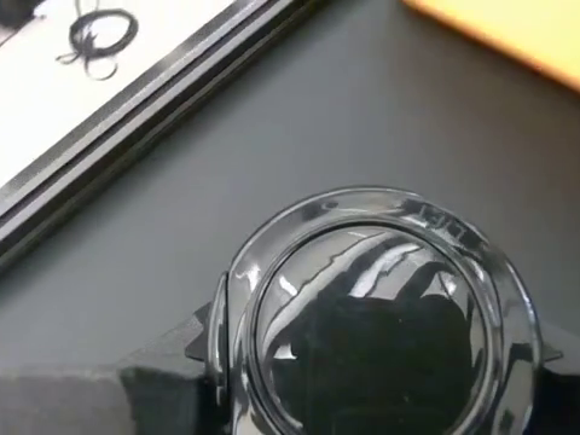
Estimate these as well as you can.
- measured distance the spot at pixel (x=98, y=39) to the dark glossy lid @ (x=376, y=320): 190 cm.
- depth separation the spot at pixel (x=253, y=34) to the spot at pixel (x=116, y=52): 134 cm.
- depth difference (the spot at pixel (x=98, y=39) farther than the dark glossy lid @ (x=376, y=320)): 157 cm.
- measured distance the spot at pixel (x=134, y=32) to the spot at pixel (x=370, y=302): 183 cm.
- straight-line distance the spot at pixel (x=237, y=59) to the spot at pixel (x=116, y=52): 159 cm.
